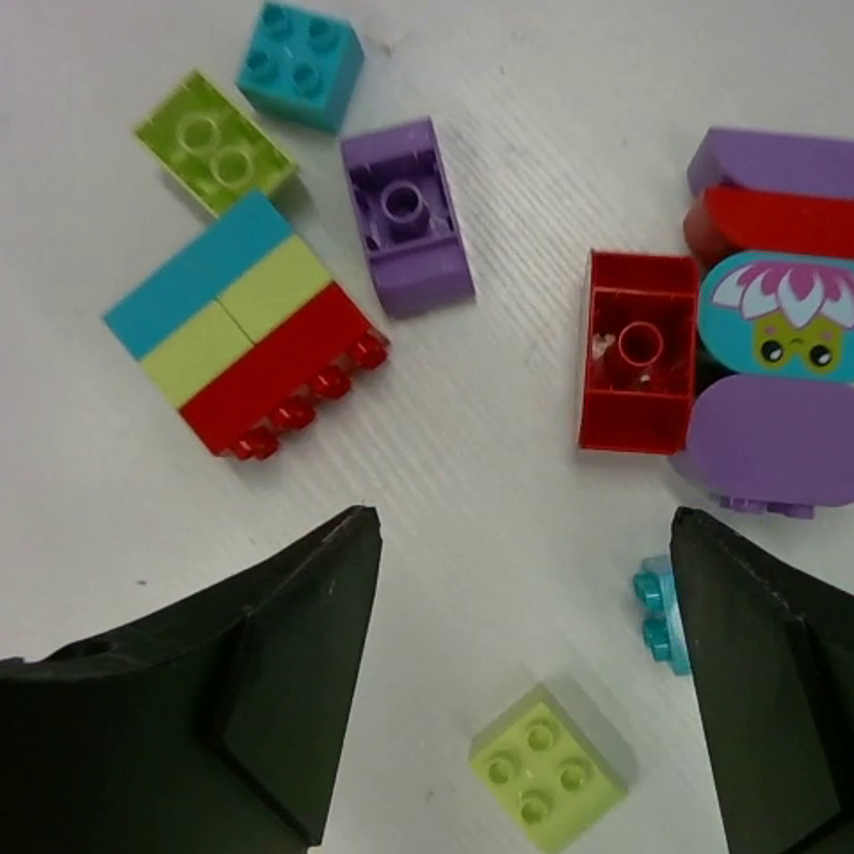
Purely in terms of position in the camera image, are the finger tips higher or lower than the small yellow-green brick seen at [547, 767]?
Higher.

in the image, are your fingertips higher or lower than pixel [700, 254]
Lower.

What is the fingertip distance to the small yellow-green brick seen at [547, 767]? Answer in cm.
11.3cm.

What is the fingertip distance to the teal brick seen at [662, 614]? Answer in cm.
9.3cm.

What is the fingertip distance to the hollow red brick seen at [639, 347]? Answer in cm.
8.3cm.

